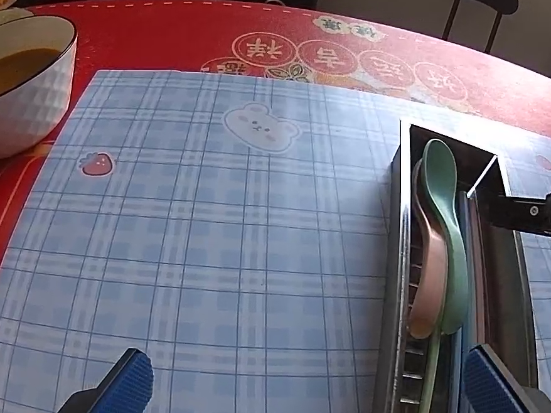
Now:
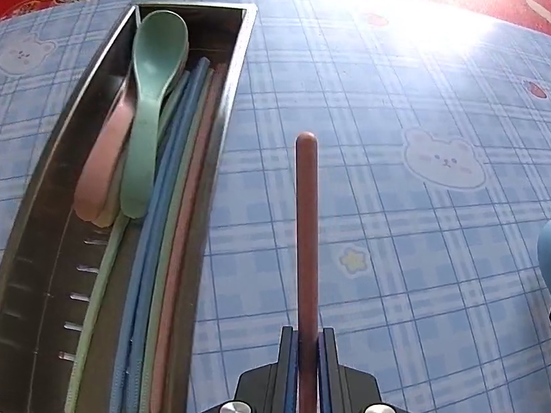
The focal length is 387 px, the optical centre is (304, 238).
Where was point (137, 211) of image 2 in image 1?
[452, 329]
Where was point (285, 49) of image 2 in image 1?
hidden
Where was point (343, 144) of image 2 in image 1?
out of view
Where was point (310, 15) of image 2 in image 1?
[505, 154]
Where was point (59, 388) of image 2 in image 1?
out of view
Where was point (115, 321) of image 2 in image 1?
out of view
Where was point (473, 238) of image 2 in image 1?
out of view
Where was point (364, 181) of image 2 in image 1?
out of view
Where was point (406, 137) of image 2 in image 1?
out of view
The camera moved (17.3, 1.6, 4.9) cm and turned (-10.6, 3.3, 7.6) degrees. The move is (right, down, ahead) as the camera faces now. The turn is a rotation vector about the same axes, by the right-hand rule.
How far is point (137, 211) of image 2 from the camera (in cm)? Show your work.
Match in image 1: (452, 329)
Lens distortion: too large to triangulate
Estimated depth ≈ 19.0 cm
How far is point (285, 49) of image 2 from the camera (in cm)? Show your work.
Match in image 1: hidden, so can't triangulate
Estimated depth ≈ 28.0 cm
